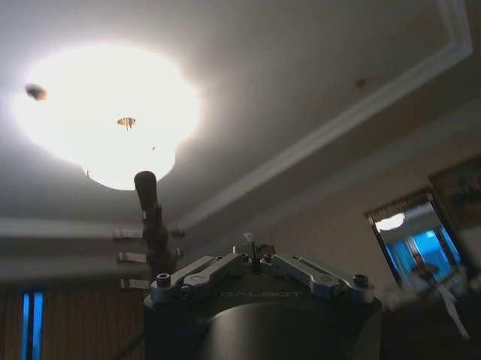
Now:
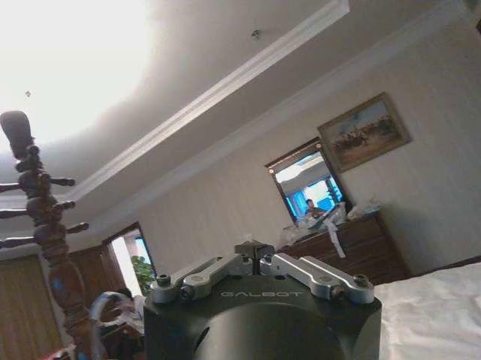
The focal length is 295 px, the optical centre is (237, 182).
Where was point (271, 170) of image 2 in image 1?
[371, 219]
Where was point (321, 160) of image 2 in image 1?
[432, 211]
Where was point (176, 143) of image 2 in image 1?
[271, 185]
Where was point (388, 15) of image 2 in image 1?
out of view
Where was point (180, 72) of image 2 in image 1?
[282, 121]
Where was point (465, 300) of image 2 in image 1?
out of view
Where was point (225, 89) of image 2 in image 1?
[325, 136]
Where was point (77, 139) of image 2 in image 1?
[185, 179]
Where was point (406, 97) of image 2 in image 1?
out of view
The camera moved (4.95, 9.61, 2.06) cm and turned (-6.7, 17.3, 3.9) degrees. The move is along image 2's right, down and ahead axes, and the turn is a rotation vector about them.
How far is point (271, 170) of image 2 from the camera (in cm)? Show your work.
In image 1: (371, 219)
Lens distortion: small
Without the rotation = (371, 219) rotated by (6.7, -17.3, -3.9) degrees = (274, 177)
Disparity in y = 177 - 170 = 7 px, too small to triangulate
Depth by eye: about 373.0 cm
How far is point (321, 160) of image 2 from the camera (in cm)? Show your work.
In image 1: (432, 211)
Lens distortion: small
Without the rotation = (432, 211) rotated by (6.7, -17.3, -3.9) degrees = (322, 166)
Disparity in y = 166 - 160 = 6 px, too small to triangulate
Depth by eye: about 347.8 cm
